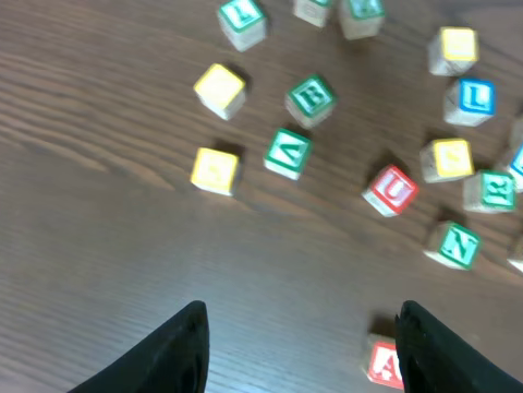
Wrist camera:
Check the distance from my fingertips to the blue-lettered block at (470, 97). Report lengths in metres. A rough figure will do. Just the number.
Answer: 0.29
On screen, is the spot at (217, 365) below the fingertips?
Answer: yes
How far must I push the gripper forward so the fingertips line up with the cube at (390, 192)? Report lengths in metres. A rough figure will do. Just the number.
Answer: 0.19
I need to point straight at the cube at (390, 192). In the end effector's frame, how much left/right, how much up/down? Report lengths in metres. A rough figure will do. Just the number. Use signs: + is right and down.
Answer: (0.07, 0.05)
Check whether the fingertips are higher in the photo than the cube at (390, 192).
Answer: no
